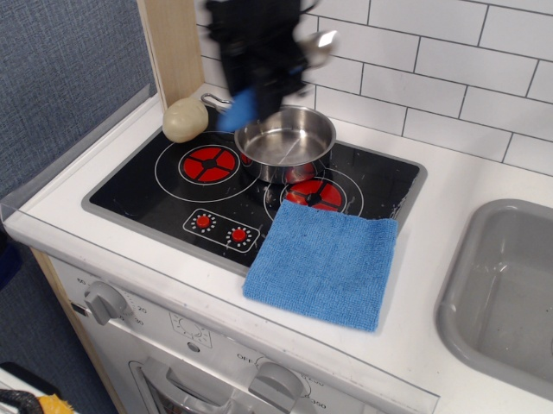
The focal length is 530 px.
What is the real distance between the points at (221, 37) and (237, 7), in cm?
4.4
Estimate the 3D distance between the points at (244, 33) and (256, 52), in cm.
2.8
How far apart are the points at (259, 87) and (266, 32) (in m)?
0.037
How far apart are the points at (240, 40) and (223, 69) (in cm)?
4.1
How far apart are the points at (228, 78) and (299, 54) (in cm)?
7.2
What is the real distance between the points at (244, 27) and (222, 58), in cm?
4.2
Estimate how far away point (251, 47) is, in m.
0.347
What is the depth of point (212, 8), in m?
0.372
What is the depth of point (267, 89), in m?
0.360
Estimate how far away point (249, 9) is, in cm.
32.6
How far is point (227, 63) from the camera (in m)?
0.380
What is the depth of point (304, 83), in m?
0.349
